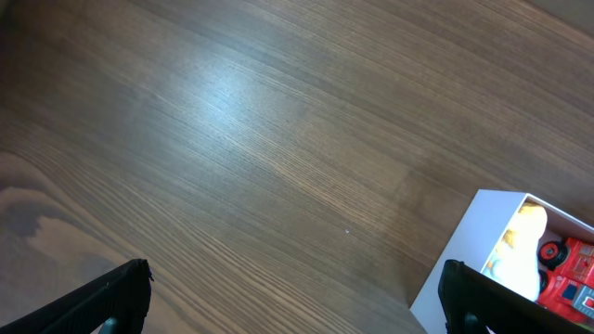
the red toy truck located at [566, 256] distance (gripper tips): 43.5 cm
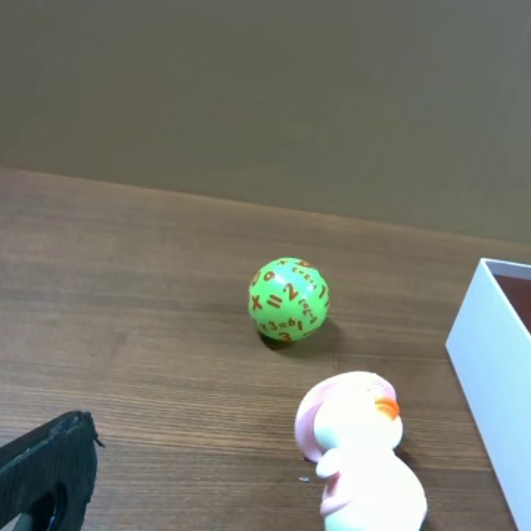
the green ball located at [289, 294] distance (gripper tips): 25.9 cm
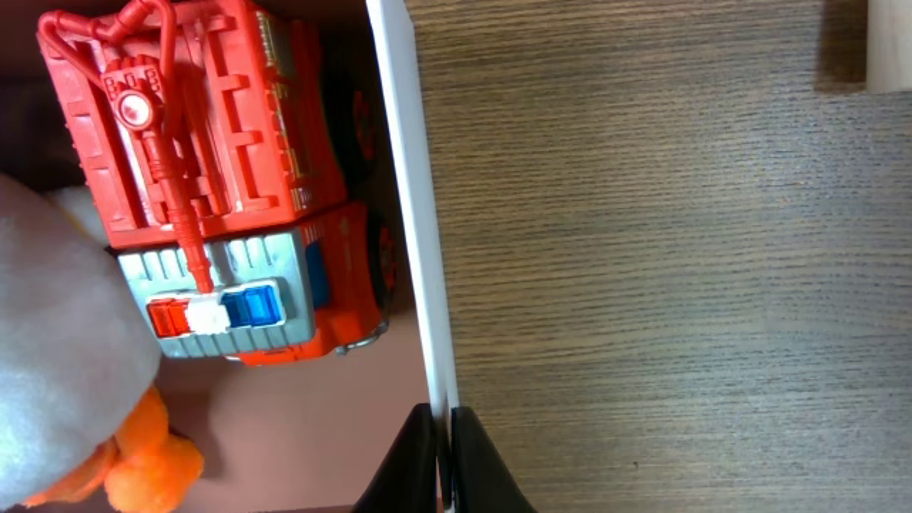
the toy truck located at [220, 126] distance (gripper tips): 7.9 cm
